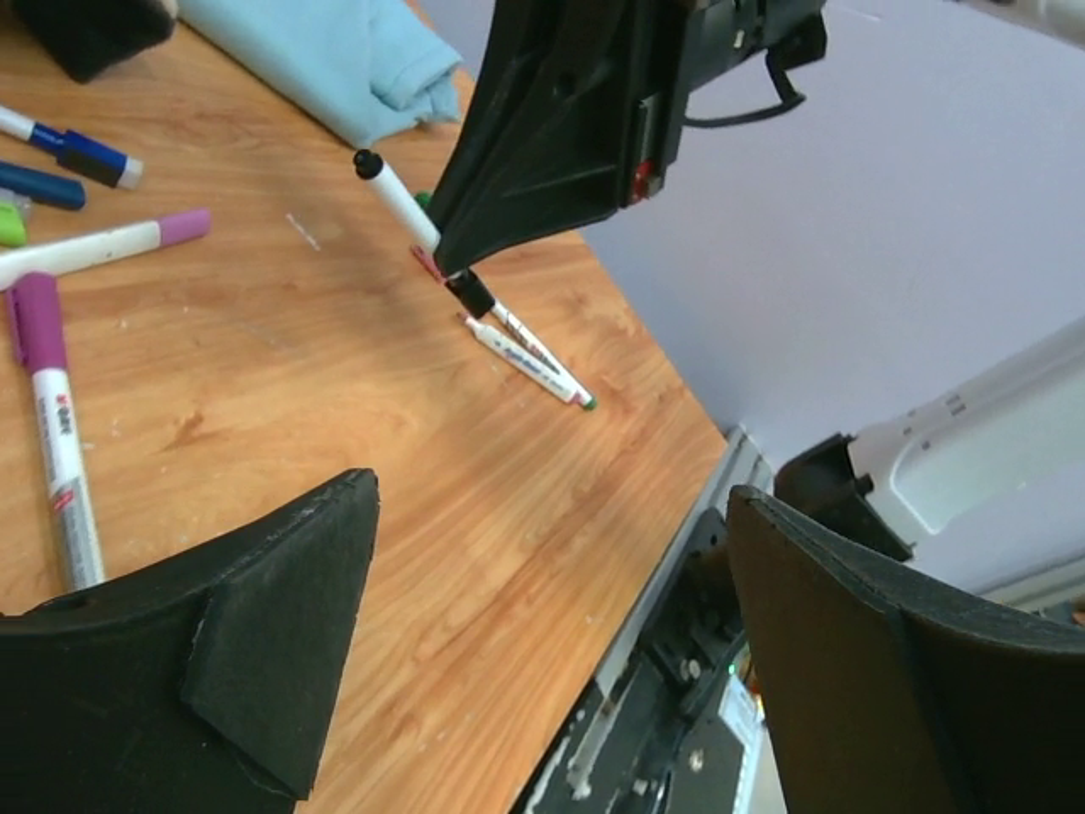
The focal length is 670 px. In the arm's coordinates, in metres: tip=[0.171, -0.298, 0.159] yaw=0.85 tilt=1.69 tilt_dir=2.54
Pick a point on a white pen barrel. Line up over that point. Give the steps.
White pen barrel: at (65, 475)
Where the gripper would land: (237, 707)
Gap right in the image ≈ -0.084 m
Gap up in the image ≈ 0.042 m
Image right, in the arm's axes = (cos(yaw), sin(yaw)) = (cos(0.85), sin(0.85)) = (0.660, 0.751)
Image up, in the arm's axes = (-sin(yaw), cos(yaw)) = (-0.751, 0.660)
Move = gap right × image right + gap up × image up = -0.084 × (0.660, 0.751) + 0.042 × (-0.751, 0.660) = (-0.087, -0.035) m
New position = tip + move = (0.171, -0.298) + (-0.087, -0.035) = (0.084, -0.333) m
Length of the move = √((-0.087)² + (-0.035)²) = 0.094 m
Lined up to begin with (within 0.02 m)? 0.094 ≥ 0.02, so no
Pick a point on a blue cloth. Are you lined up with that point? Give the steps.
Blue cloth: at (360, 63)
Where the gripper would land: (237, 707)
Gap right in the image ≈ -0.104 m (as if seen from straight overhead; perspective puts the point's pixel right of the landing spot)
Gap up in the image ≈ 0.411 m
Image right, in the arm's axes = (cos(yaw), sin(yaw)) = (cos(0.85), sin(0.85)) = (0.660, 0.751)
Image up, in the arm's axes = (-sin(yaw), cos(yaw)) = (-0.751, 0.660)
Move = gap right × image right + gap up × image up = -0.104 × (0.660, 0.751) + 0.411 × (-0.751, 0.660) = (-0.377, 0.193) m
New position = tip + move = (0.171, -0.298) + (-0.377, 0.193) = (-0.206, -0.105) m
Length of the move = √((-0.377)² + 0.193²) = 0.424 m
Lined up (within 0.02 m)? 0.424 ≥ 0.02, so no
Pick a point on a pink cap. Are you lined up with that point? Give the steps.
Pink cap: at (182, 228)
Where the gripper would land: (237, 707)
Gap right in the image ≈ -0.111 m
Gap up in the image ≈ 0.176 m
Image right, in the arm's axes = (cos(yaw), sin(yaw)) = (cos(0.85), sin(0.85)) = (0.660, 0.751)
Image up, in the arm's axes = (-sin(yaw), cos(yaw)) = (-0.751, 0.660)
Move = gap right × image right + gap up × image up = -0.111 × (0.660, 0.751) + 0.176 × (-0.751, 0.660) = (-0.205, 0.033) m
New position = tip + move = (0.171, -0.298) + (-0.205, 0.033) = (-0.034, -0.265) m
Length of the move = √((-0.205)² + 0.033²) = 0.208 m
Lined up (within 0.02 m)? 0.208 ≥ 0.02, so no
